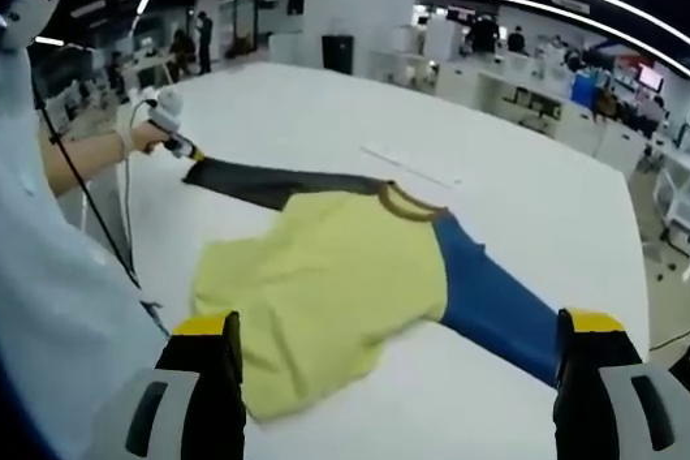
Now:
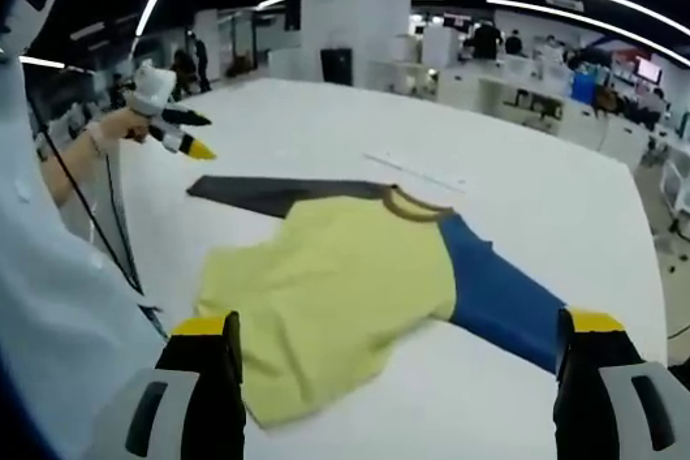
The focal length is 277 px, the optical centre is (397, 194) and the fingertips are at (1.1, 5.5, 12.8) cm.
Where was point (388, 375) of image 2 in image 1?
[379, 374]
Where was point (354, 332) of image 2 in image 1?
[348, 331]
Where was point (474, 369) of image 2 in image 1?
[463, 371]
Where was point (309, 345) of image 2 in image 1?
[303, 341]
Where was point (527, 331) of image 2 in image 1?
[517, 336]
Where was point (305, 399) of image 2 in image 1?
[298, 394]
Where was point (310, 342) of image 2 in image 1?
[304, 338]
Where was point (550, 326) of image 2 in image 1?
[541, 330]
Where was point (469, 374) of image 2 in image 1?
[458, 376]
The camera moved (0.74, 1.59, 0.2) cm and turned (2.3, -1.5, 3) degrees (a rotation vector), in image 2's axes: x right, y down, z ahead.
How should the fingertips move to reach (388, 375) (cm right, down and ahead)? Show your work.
In image 1: (379, 374)
Lens distortion: too large to triangulate
Estimated depth ≈ 24.5 cm
Right of the camera ≈ -1.0 cm
Down from the camera ≈ 19.1 cm
From the fingertips = (right, down, depth) − fingertips = (-1.0, 19.1, 24.5) − (1.1, 5.5, 12.8) = (-2.1, 13.6, 11.7) cm
Would closing now pinch that exact spot? no
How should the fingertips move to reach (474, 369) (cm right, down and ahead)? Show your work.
In image 1: (463, 371)
Lens distortion: too large to triangulate
Estimated depth ≈ 25.0 cm
Right of the camera ≈ 8.4 cm
Down from the camera ≈ 19.2 cm
From the fingertips = (right, down, depth) − fingertips = (8.4, 19.2, 25.0) − (1.1, 5.5, 12.8) = (7.3, 13.7, 12.2) cm
Would closing now pinch that exact spot? no
